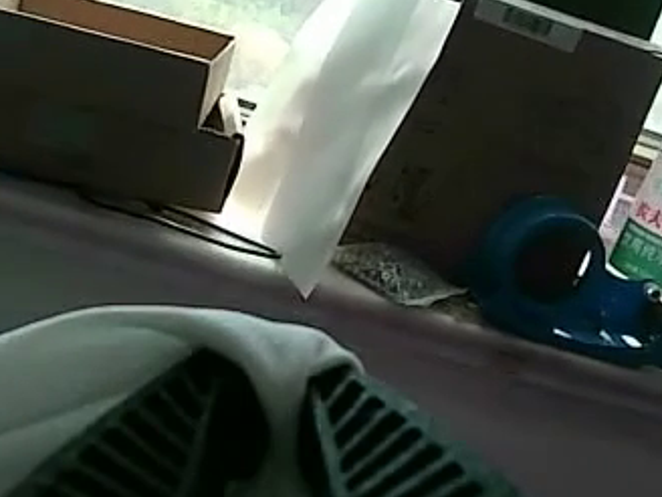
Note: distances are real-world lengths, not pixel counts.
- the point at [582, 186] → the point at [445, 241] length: 4.8 in
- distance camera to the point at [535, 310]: 26.7 in
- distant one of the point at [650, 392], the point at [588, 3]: the point at [588, 3]
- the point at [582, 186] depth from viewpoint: 29.8 in
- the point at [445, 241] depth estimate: 29.4 in
